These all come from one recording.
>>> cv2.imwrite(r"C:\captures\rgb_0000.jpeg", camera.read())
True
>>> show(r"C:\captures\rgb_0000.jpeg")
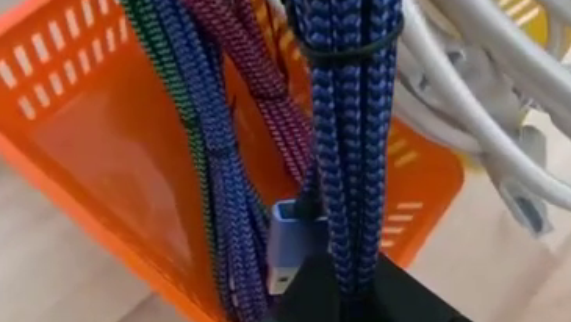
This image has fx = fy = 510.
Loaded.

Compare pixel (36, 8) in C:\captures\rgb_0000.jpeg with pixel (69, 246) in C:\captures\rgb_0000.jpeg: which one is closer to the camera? pixel (36, 8) in C:\captures\rgb_0000.jpeg
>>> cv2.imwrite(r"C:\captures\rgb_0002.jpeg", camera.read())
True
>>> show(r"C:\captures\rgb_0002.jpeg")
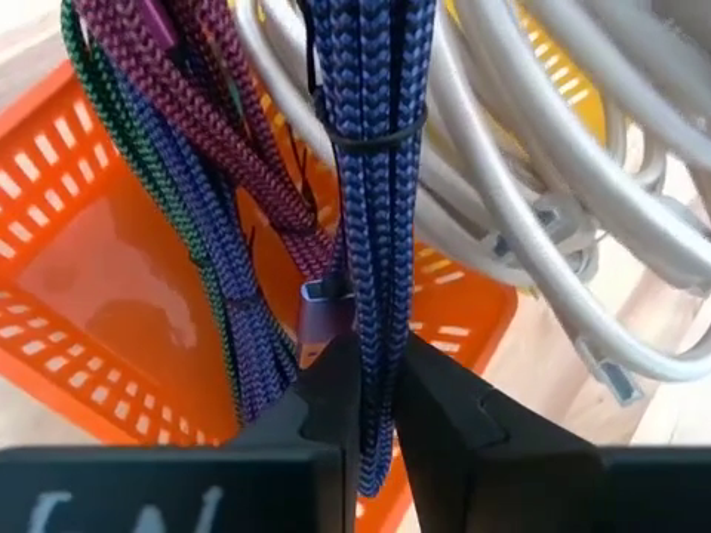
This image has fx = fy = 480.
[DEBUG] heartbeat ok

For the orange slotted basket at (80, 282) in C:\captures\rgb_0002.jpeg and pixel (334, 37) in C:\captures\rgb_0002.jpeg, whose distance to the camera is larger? the orange slotted basket at (80, 282) in C:\captures\rgb_0002.jpeg
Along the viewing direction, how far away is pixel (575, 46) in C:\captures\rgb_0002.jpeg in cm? roughly 8.3 cm
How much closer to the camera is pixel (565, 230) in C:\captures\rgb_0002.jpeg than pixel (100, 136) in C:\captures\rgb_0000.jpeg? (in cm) 10.8 cm
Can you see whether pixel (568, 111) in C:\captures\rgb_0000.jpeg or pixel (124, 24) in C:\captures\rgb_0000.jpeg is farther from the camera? pixel (124, 24) in C:\captures\rgb_0000.jpeg
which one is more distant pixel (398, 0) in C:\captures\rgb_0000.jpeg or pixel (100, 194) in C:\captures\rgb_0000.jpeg pixel (100, 194) in C:\captures\rgb_0000.jpeg
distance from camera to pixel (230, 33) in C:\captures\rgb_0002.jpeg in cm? roughly 9.1 cm
